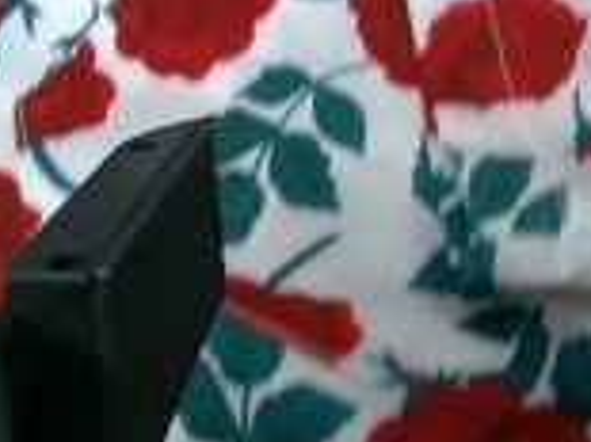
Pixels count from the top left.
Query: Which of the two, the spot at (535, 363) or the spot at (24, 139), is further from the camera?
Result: The spot at (24, 139)
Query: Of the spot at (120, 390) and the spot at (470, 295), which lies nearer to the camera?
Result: The spot at (120, 390)
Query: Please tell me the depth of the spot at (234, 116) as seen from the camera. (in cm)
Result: 15.3 cm
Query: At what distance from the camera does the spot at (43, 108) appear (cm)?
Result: 16.0 cm
